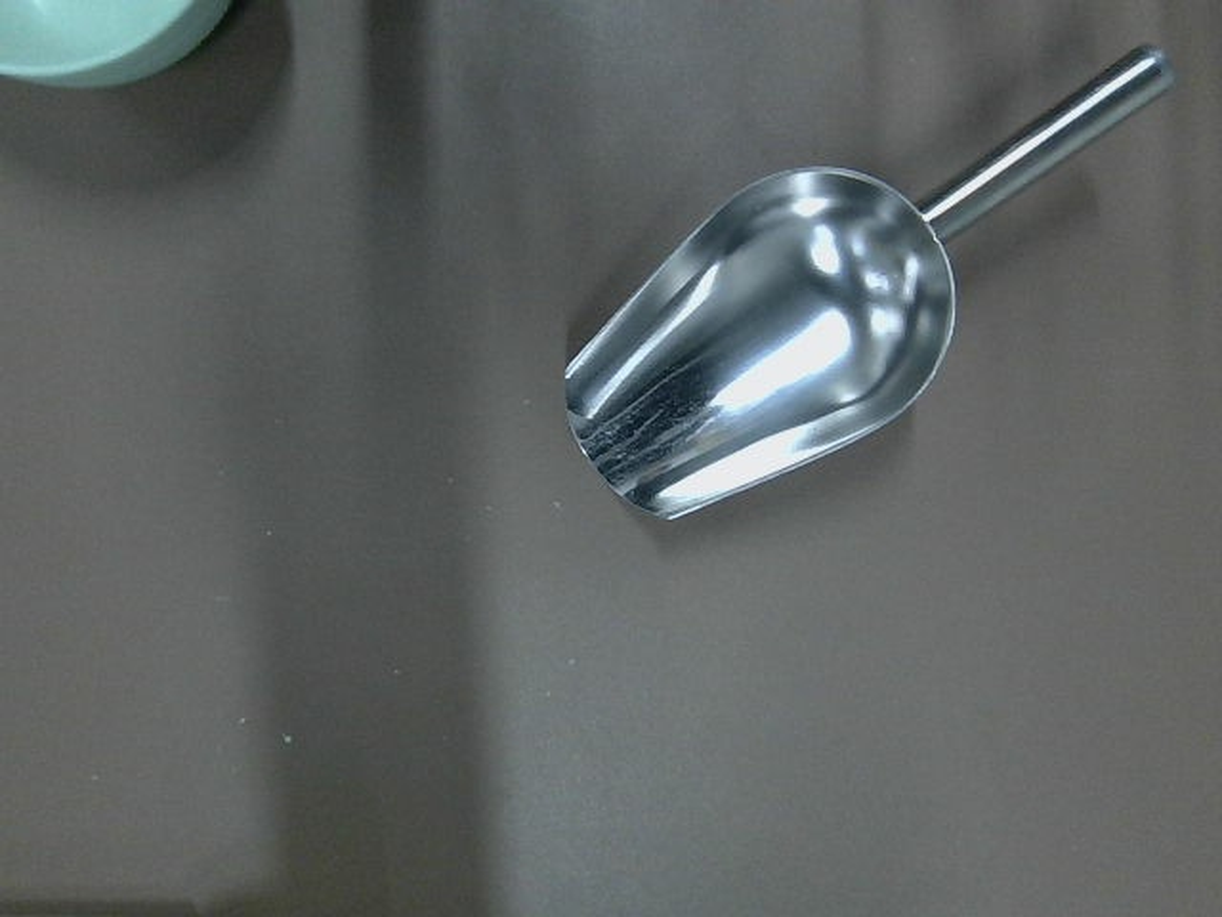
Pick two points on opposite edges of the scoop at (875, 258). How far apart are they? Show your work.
Physical size ≈ 8.1 cm
Edges: (787, 170), (952, 335)
Size in the image = √((952 − 787)² + (335 − 170)²) = 233 px
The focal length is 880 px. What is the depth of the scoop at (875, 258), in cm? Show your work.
Distance = focal length × physical size / size in the image = 880 × 8.1 / 233 = 30.6 cm
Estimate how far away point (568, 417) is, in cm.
34.8
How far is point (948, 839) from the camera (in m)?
0.354
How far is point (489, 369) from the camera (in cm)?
34.8
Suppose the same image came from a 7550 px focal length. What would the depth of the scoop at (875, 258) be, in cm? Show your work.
Distance = focal length × physical size / size in the image = 7550 × 8.1 / 233 = 262.5 cm
